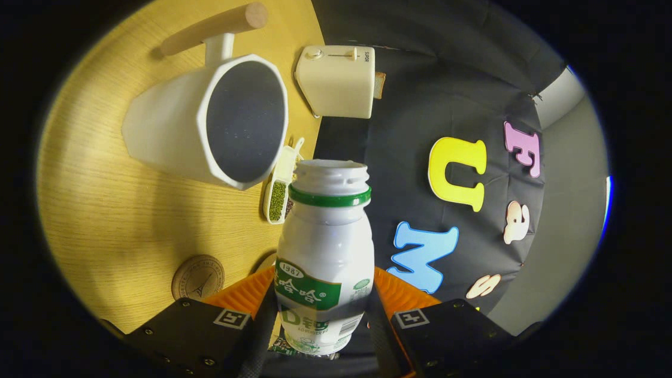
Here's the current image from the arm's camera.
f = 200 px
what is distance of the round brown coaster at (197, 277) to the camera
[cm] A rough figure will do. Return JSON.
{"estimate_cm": 17}

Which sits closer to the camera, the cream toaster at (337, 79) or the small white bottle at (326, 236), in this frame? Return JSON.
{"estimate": "small white bottle"}

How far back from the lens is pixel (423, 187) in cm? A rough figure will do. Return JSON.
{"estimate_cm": 74}

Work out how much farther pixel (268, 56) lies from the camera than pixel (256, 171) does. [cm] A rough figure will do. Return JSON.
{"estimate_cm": 13}

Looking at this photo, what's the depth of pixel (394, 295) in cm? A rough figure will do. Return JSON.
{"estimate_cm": 10}

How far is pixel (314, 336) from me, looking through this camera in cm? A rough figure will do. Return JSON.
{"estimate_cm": 10}

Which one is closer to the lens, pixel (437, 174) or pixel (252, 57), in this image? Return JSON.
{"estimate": "pixel (252, 57)"}

